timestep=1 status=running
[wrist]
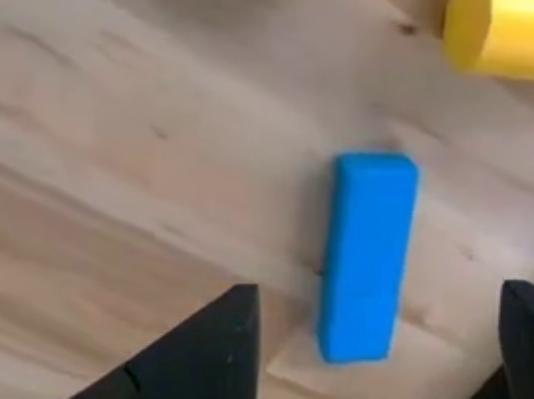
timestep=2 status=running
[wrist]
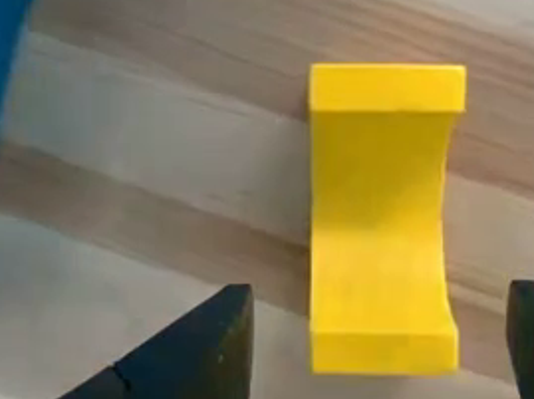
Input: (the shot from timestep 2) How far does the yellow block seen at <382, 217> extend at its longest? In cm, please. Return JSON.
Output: {"answer_cm": 6.1}
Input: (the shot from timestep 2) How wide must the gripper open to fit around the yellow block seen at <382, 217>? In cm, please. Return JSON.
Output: {"answer_cm": 3.0}
